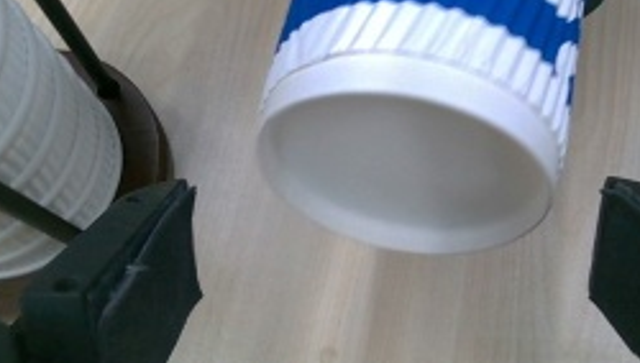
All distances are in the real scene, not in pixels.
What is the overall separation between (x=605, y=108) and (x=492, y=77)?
17.0cm

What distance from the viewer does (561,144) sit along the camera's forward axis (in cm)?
9.5

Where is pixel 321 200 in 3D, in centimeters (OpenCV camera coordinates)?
(0.0, 0.4, 11.7)

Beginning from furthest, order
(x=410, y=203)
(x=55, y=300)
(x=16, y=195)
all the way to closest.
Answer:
(x=16, y=195)
(x=410, y=203)
(x=55, y=300)

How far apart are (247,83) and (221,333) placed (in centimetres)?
10.3

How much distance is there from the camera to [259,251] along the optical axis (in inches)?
8.20

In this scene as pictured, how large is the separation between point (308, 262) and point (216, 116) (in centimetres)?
7.2

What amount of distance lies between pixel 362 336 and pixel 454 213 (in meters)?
0.099

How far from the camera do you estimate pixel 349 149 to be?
0.101m

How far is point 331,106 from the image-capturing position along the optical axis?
0.090 m

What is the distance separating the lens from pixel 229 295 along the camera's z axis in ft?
0.664

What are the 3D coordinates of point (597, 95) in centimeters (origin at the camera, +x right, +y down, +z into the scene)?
(11.7, -3.6, 22.9)

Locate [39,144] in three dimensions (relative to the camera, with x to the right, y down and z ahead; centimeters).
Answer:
(-7.8, -1.0, 15.8)

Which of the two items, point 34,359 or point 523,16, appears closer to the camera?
point 34,359

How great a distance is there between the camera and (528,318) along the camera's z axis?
0.642ft

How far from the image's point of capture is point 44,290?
0.066m

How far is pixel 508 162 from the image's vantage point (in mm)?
92

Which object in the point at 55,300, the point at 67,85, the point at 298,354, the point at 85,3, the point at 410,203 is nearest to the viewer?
the point at 55,300

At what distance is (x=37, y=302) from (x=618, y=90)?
0.771 ft

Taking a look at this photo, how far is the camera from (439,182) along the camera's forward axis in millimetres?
103

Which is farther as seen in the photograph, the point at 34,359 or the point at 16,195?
the point at 16,195

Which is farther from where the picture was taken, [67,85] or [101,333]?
[67,85]

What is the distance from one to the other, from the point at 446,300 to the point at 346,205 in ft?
0.325
